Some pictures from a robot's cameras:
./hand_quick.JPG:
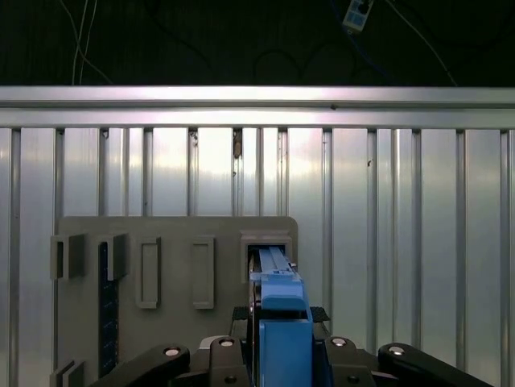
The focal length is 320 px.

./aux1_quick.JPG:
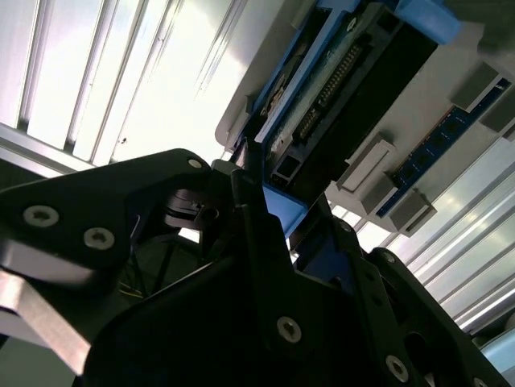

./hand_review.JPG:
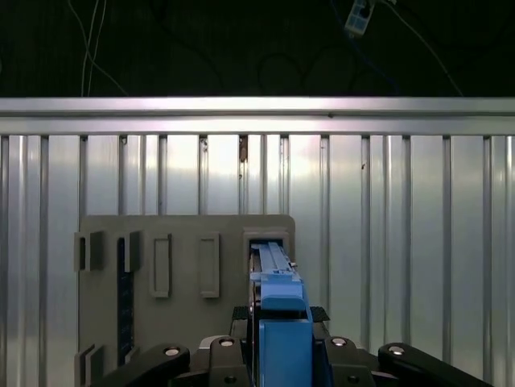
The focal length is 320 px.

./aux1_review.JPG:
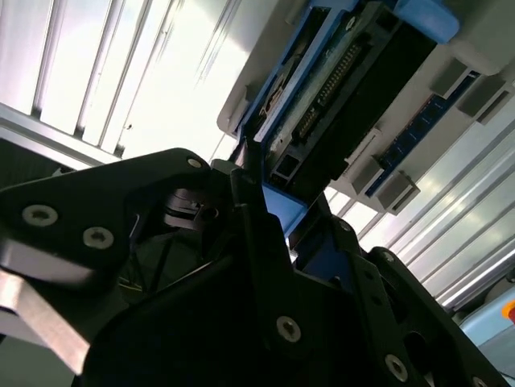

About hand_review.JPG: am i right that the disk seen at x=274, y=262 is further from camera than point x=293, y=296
yes
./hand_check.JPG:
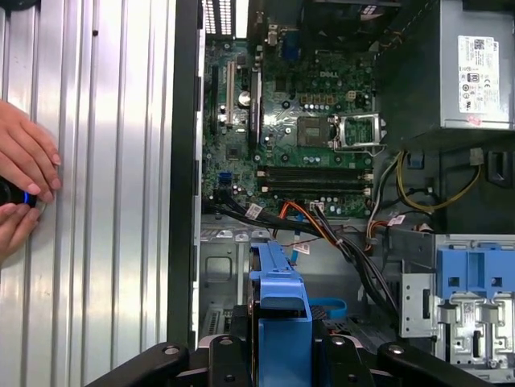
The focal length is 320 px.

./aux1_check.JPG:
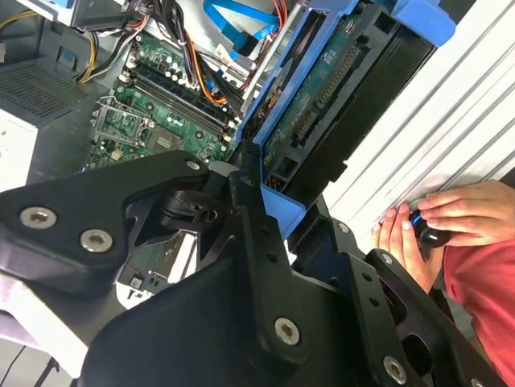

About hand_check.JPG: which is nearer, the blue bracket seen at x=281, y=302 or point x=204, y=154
the blue bracket seen at x=281, y=302
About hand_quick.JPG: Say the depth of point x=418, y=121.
about 28.5 centimetres
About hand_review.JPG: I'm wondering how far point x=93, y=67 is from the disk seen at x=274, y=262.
about 127.0 centimetres
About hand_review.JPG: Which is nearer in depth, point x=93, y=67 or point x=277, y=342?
point x=277, y=342
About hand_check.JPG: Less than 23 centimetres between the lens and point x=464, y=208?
no
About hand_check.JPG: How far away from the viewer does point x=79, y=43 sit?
about 45.2 centimetres
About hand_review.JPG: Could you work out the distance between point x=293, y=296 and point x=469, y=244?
about 26.7 centimetres
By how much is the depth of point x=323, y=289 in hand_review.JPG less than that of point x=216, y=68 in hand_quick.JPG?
81.2 centimetres
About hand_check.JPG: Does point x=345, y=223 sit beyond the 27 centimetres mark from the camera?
yes
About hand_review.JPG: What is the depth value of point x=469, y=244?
about 31.1 centimetres
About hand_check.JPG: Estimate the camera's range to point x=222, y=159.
about 43.9 centimetres
